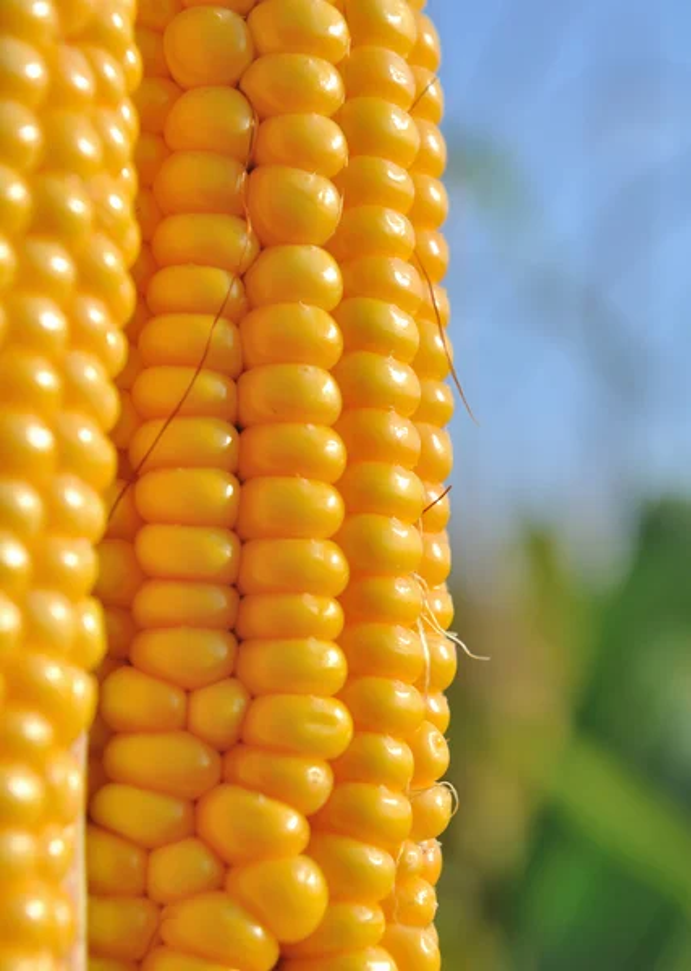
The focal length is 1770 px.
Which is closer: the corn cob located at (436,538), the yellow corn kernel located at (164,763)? The yellow corn kernel.
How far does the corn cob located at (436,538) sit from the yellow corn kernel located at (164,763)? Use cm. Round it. 4 centimeters.
